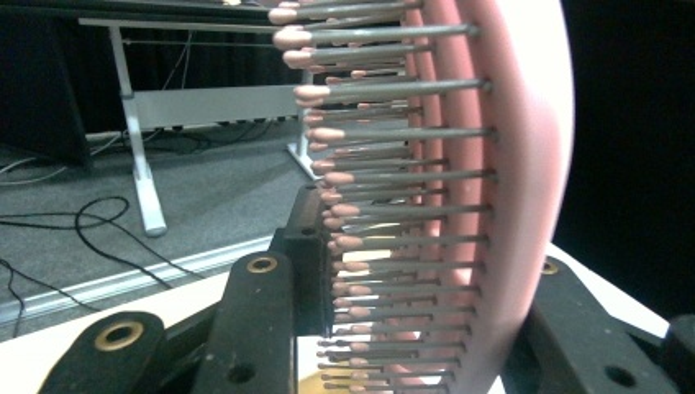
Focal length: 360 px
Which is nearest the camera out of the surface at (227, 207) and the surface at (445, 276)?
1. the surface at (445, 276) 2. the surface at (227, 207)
1
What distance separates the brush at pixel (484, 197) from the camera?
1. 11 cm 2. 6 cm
2
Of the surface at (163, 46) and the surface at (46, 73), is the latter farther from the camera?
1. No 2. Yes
1
